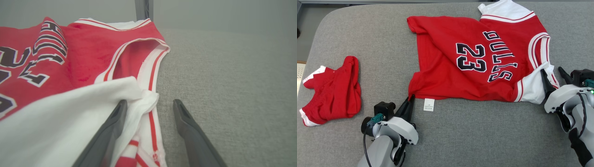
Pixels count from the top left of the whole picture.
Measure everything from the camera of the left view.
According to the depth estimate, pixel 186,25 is 45.9 centimeters from the camera.
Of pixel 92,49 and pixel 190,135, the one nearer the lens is pixel 190,135.
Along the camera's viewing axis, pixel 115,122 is 7.7 centimeters out.
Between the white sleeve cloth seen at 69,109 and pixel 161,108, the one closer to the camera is the white sleeve cloth seen at 69,109.
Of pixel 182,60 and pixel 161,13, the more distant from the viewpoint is pixel 161,13.
